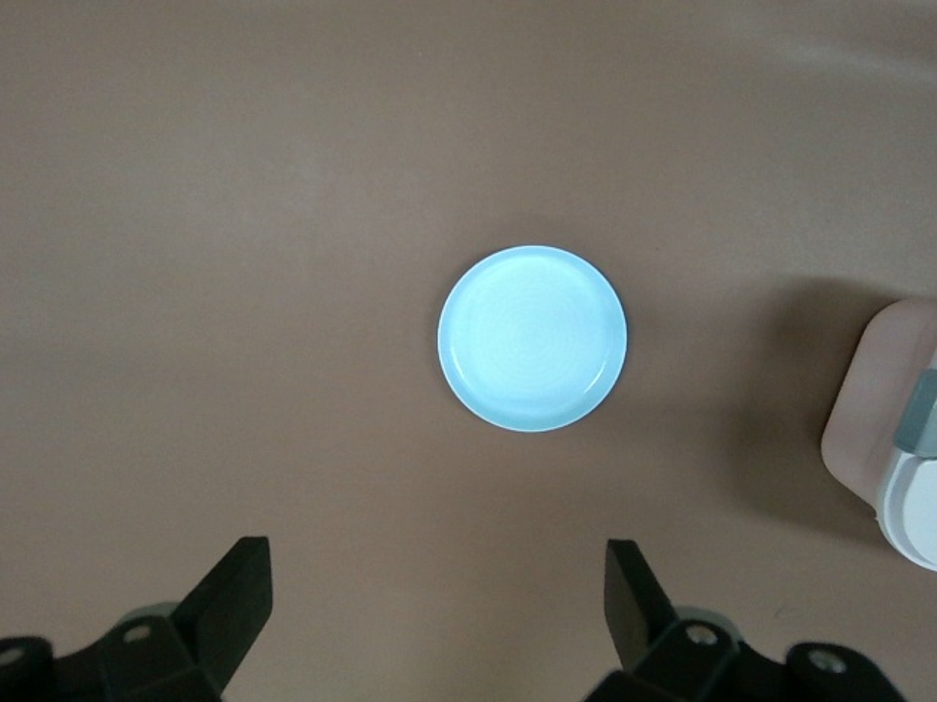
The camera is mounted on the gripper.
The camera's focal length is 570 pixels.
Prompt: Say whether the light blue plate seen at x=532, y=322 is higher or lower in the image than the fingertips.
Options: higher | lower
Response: higher

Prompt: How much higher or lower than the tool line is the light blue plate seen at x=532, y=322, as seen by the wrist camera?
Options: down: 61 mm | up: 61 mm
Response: up: 61 mm

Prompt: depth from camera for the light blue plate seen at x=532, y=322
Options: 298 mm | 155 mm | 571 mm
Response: 571 mm

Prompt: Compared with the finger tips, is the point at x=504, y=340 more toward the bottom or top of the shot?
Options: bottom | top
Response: top

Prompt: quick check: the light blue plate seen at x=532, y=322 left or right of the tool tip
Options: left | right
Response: right

